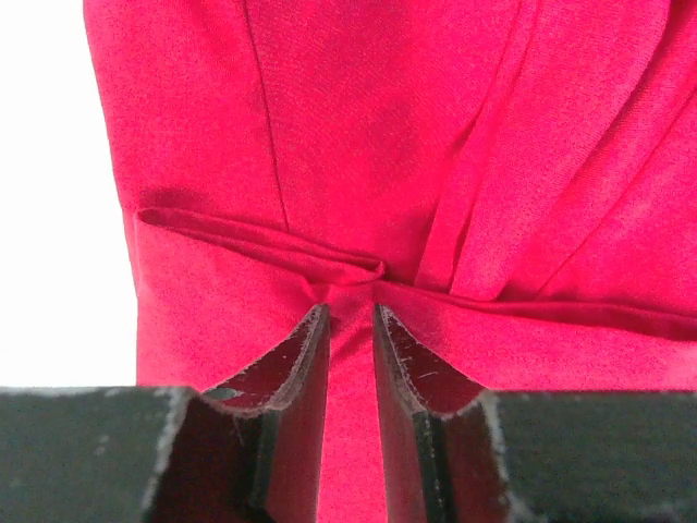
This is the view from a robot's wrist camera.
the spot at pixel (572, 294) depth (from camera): 6.5 inches
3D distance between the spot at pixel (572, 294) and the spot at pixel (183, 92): 6.8 inches
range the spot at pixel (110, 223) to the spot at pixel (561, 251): 7.9 inches
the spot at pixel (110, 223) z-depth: 8.0 inches
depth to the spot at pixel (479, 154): 6.0 inches
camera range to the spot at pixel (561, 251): 6.2 inches
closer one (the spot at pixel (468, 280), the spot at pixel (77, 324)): The spot at pixel (468, 280)
